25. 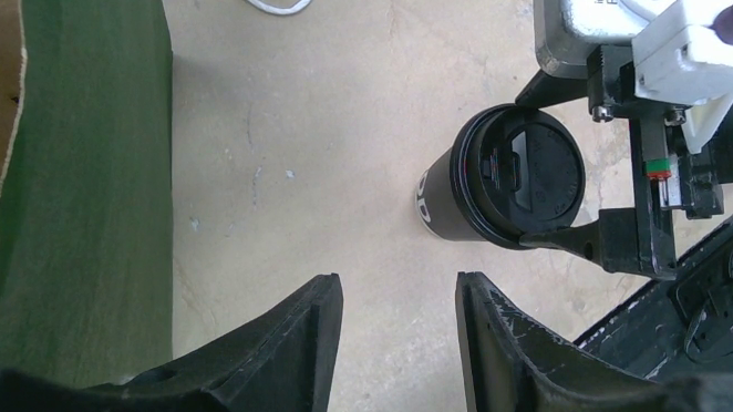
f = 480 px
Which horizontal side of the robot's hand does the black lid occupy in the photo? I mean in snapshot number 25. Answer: Right.
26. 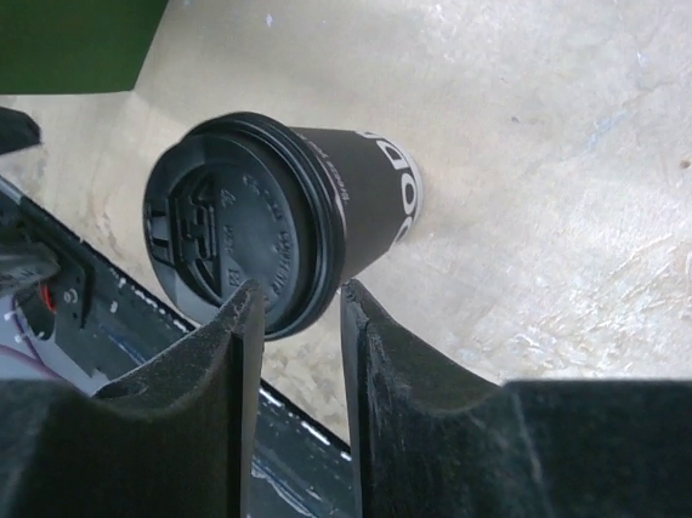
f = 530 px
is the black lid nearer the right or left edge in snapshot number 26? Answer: Left.
